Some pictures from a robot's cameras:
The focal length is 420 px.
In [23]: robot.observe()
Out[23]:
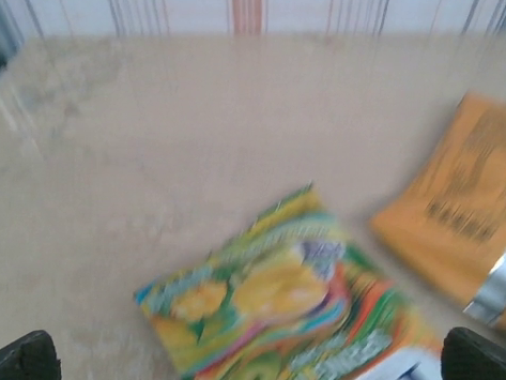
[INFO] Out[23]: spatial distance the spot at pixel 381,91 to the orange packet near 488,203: 6.5 inches
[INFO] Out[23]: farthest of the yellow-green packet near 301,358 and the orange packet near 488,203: the orange packet
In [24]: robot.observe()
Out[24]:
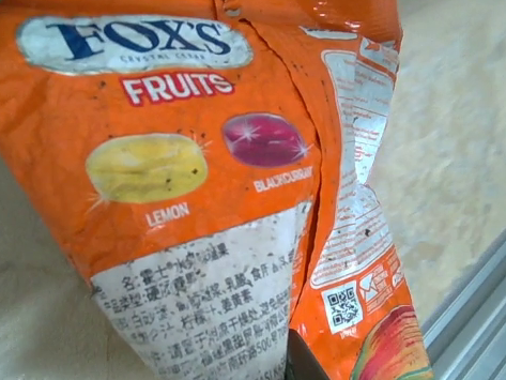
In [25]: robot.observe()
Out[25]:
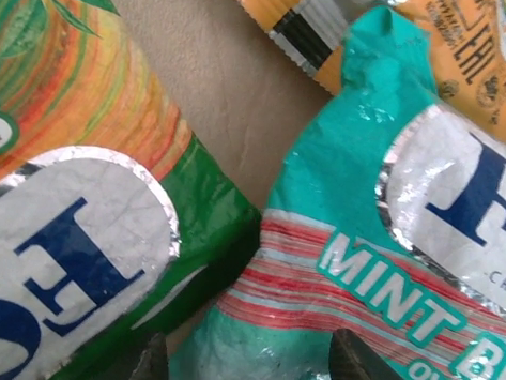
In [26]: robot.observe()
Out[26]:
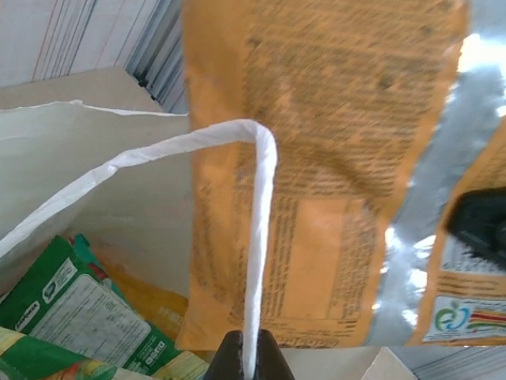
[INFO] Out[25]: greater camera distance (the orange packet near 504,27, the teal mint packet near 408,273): the orange packet
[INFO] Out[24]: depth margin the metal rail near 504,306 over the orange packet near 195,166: 8.3 inches
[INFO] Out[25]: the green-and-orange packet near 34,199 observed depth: 2.7 inches
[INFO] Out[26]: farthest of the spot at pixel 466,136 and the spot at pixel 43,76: the spot at pixel 43,76
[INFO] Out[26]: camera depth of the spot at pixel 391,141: 4.6 inches
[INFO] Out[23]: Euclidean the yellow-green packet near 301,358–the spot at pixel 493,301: 4.8 inches
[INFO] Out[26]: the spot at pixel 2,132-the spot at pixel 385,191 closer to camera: the spot at pixel 385,191
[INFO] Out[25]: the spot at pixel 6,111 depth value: 2.6 inches
